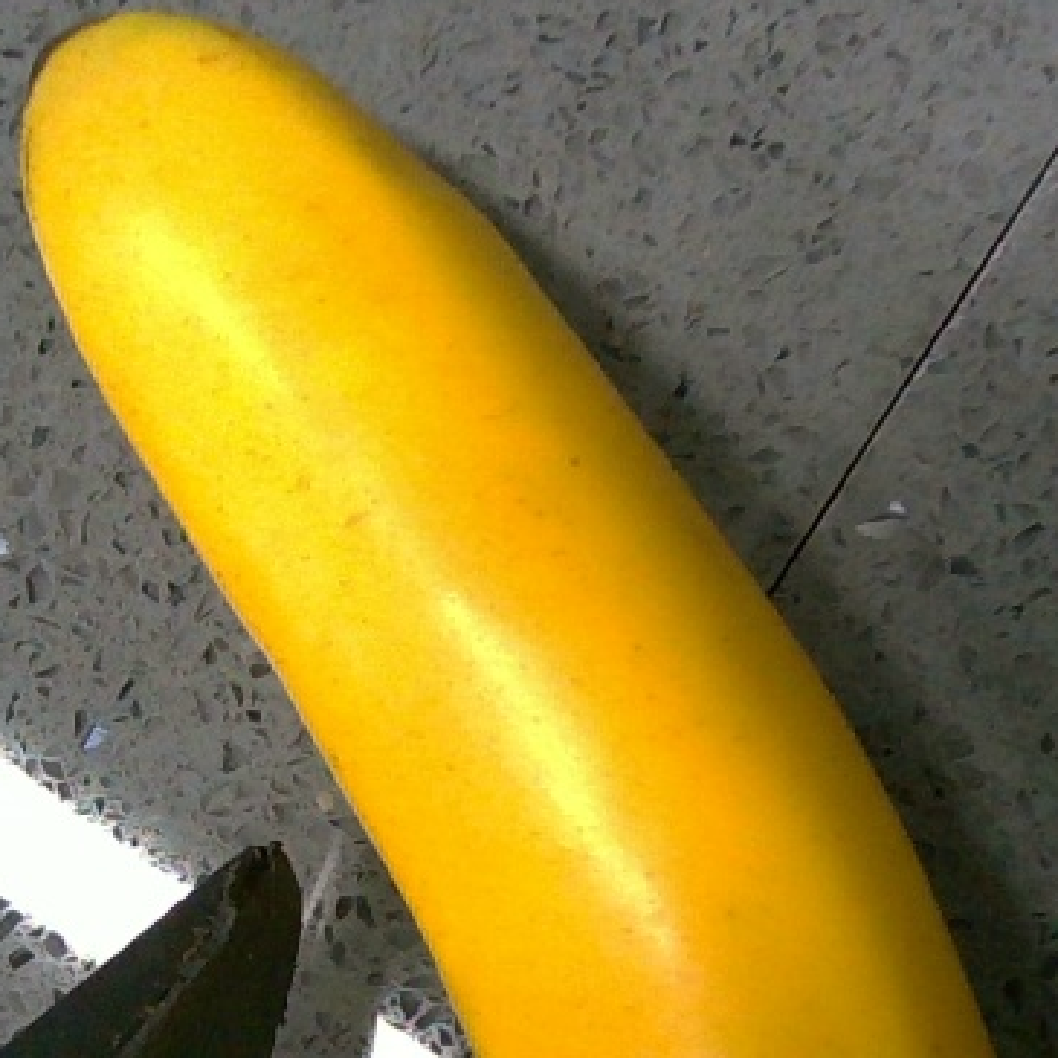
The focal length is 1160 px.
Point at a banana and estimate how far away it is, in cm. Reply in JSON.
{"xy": [624, 810], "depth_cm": 8.4}
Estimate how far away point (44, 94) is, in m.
0.102
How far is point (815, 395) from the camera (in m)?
0.129
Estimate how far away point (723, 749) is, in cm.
8.6
